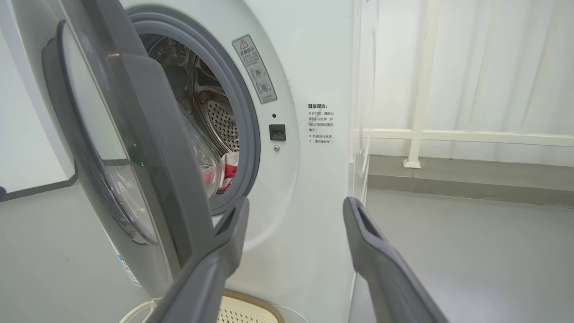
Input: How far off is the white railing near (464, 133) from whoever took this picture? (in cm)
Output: 95.1 cm
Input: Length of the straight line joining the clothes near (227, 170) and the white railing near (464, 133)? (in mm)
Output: 984 mm
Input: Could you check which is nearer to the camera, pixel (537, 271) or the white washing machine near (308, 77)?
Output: the white washing machine near (308, 77)
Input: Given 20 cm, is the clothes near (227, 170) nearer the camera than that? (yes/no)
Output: no
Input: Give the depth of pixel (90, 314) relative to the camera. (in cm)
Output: 58.6 cm
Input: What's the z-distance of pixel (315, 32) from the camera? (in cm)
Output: 23.5 cm
